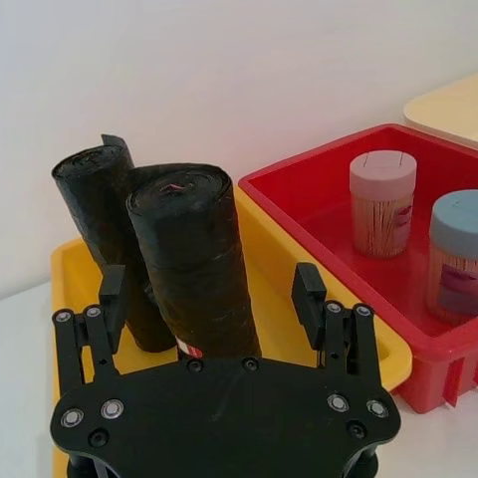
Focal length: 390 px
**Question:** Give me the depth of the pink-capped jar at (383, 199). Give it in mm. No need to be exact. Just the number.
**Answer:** 287

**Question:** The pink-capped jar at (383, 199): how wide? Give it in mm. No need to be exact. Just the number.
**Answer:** 44

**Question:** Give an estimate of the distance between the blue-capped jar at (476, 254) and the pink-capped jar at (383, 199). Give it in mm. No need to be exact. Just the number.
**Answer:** 80

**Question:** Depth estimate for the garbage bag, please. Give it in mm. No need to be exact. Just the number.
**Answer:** 158

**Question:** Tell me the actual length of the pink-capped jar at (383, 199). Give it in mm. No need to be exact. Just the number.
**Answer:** 85

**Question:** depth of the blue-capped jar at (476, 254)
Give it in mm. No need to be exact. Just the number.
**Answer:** 221

